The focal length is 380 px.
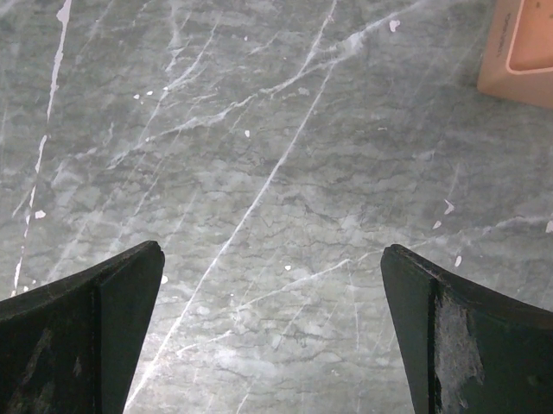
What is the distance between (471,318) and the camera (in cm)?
7.8

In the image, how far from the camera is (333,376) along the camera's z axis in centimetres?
28.4

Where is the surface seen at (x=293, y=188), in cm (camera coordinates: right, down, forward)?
(1.3, -1.4, 28.9)

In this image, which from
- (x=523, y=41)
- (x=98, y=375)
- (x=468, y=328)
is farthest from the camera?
(x=523, y=41)

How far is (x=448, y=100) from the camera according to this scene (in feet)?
0.926

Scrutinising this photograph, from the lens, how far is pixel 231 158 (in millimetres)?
292

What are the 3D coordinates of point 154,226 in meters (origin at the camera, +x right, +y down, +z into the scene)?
(-0.095, 0.015, 0.295)

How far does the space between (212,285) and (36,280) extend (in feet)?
0.463

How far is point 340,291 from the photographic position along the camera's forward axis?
0.935ft

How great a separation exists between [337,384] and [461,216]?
15.9 centimetres

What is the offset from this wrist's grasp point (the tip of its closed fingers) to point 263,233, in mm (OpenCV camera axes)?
(-8, 2, 140)

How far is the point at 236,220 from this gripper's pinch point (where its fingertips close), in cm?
14.5

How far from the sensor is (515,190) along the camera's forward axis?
27.8 cm

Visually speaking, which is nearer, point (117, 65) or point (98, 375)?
point (98, 375)

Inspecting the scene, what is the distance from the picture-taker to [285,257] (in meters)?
0.288

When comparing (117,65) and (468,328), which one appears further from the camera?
(117,65)

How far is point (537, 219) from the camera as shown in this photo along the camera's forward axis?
27.6 cm

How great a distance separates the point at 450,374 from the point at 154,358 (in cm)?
25.9

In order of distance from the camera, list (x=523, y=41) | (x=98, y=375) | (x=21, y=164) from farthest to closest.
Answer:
(x=21, y=164) > (x=523, y=41) > (x=98, y=375)

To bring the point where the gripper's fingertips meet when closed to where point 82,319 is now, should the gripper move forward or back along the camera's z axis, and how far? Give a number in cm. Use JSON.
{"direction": "back", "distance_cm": 5.7}

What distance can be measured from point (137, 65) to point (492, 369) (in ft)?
1.014

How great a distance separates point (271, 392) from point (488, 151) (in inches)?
9.75

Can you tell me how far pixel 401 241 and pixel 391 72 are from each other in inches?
5.15

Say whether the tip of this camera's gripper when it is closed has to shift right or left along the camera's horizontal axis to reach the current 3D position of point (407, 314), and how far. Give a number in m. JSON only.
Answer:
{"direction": "right", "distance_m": 0.044}

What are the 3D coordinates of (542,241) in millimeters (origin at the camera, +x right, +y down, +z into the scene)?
(201, 26, 276)

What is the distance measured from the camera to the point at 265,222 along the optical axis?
28.9 centimetres
